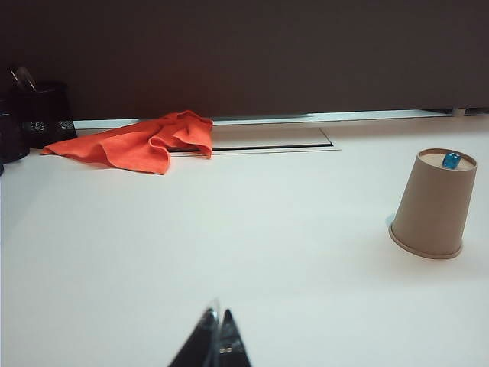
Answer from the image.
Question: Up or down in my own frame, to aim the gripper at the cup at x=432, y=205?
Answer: down

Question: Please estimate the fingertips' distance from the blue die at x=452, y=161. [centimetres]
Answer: 31.0

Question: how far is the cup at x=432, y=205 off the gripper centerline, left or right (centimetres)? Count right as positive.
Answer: 18.0

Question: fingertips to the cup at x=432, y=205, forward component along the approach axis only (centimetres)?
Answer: 21.8

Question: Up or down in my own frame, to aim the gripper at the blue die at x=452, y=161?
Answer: down

